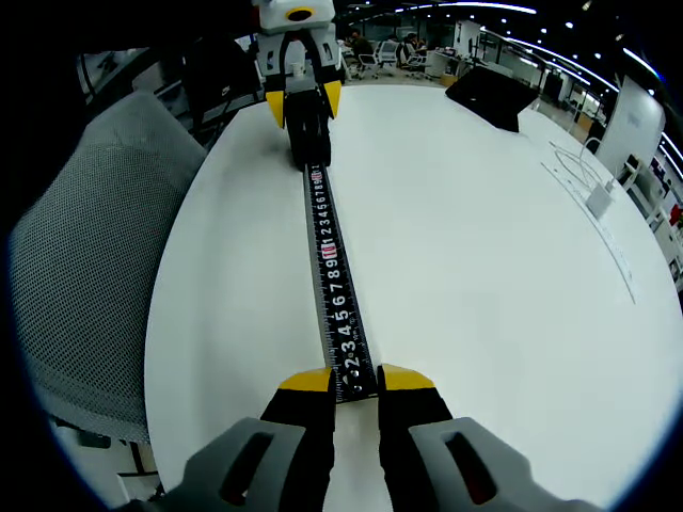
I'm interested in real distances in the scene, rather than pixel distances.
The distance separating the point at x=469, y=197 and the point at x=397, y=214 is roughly 8.9 centimeters.
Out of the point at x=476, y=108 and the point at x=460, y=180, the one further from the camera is the point at x=476, y=108.
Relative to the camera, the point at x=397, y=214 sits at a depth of 19.9 centimeters.
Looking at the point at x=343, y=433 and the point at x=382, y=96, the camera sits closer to the point at x=343, y=433.
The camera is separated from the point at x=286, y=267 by 17.4 centimeters.
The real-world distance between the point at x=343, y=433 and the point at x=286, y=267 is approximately 12.7 centimeters.
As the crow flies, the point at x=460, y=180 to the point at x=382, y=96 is 34.8 centimeters.
